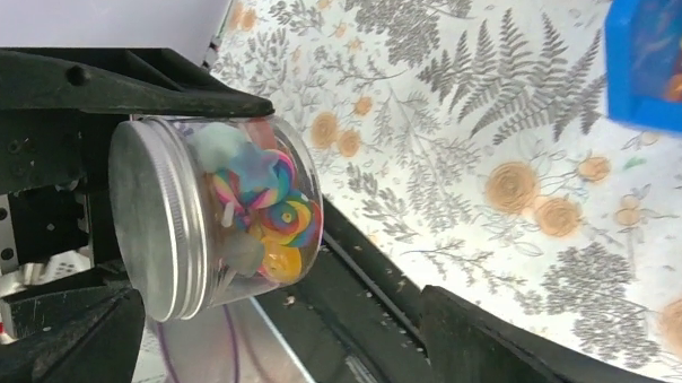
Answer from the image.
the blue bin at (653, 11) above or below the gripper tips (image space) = above
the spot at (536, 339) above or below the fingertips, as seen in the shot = below
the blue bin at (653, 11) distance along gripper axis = 15.4 cm
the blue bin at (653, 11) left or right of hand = right
